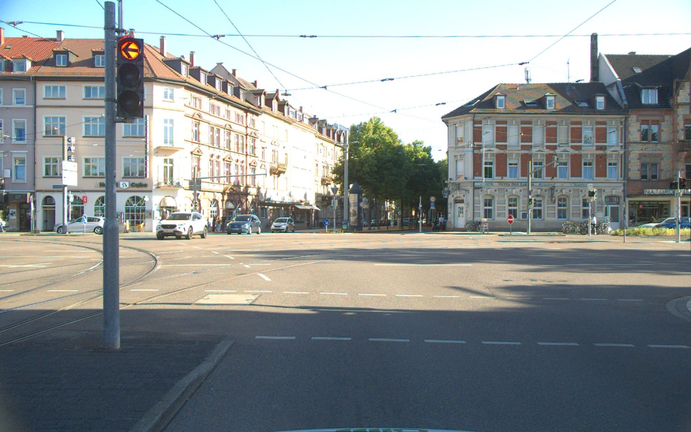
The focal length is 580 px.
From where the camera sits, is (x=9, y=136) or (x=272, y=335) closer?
(x=272, y=335)

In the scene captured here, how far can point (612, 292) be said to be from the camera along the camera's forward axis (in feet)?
37.9

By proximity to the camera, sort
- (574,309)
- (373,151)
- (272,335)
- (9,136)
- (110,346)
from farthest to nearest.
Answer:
1. (373,151)
2. (9,136)
3. (574,309)
4. (272,335)
5. (110,346)

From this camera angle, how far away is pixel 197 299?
9621mm

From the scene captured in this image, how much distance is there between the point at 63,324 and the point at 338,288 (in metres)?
5.15

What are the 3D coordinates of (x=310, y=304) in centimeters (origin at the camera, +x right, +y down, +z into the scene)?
(-65, 141, 930)

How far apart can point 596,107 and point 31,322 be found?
59.3 metres

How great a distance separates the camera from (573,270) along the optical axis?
1558cm

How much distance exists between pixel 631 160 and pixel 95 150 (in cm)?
5319

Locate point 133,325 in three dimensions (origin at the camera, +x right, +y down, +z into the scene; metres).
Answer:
(-2.76, 1.37, 7.37)

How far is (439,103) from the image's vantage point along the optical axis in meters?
22.6

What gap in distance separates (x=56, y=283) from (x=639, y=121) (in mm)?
58906

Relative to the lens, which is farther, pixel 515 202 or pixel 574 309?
pixel 515 202

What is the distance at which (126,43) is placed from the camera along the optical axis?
6.06 metres

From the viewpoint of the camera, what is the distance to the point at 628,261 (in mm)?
18282

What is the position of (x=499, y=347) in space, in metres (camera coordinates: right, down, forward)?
(1.71, 1.48, 6.69)

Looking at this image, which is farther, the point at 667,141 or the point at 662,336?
the point at 667,141

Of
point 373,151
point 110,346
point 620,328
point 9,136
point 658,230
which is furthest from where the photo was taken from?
point 373,151

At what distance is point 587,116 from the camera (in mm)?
58081

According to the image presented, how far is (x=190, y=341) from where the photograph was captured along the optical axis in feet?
21.8

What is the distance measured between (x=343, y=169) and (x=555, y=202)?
24561 millimetres

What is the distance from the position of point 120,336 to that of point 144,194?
5421cm

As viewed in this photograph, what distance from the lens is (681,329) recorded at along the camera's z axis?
26.3 ft
